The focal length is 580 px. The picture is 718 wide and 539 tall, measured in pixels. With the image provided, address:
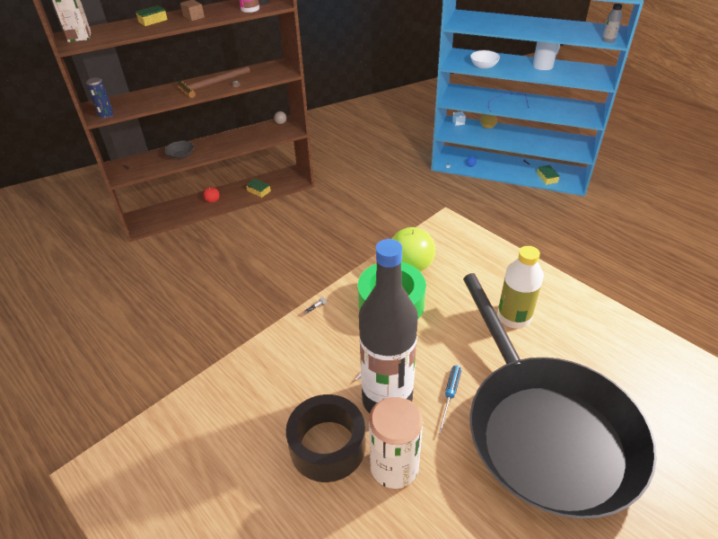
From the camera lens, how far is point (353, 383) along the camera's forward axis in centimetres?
88.9

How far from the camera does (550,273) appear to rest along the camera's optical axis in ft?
3.445

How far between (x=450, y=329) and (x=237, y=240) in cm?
160.0

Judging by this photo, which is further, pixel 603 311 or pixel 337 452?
pixel 603 311

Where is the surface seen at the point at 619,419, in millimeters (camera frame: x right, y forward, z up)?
(367, 812, -210)

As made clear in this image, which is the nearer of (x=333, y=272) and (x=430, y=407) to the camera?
(x=430, y=407)

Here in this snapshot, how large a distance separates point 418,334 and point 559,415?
249 mm

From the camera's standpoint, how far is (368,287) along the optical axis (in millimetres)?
969

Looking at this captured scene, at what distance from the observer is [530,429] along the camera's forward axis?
2.684 ft

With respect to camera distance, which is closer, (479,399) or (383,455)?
(383,455)

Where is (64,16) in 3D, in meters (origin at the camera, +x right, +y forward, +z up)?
(-0.959, 1.878, 0.822)

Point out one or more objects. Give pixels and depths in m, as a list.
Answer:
- bottle [388,331]: 0.709 m
- screwdriver [451,388]: 0.859 m

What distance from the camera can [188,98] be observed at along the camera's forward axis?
2.179m

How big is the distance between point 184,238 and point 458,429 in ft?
6.079

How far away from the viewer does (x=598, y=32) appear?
221.0cm

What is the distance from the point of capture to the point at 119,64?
2.493 m

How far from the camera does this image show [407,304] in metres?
0.710

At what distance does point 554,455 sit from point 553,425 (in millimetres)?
48
